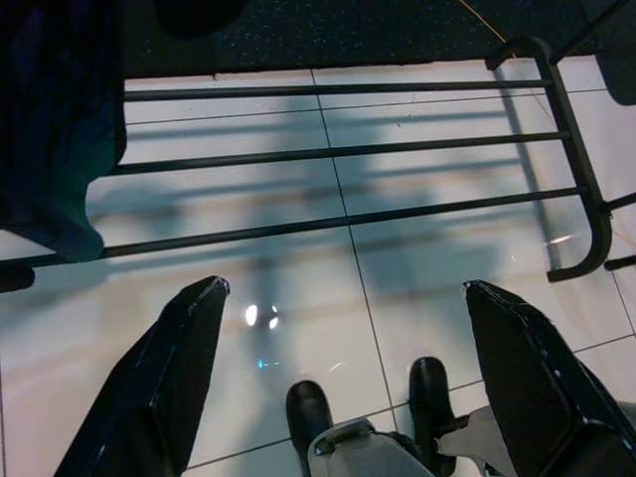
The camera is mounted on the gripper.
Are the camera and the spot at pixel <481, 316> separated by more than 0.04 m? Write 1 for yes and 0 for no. 1
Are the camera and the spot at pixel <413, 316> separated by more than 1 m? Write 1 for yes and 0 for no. 0
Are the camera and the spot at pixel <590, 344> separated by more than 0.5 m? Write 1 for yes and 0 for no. 1
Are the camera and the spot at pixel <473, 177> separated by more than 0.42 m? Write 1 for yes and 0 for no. 1
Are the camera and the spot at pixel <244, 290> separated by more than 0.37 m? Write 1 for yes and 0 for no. 1
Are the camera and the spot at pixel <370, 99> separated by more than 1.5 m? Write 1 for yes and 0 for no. 0
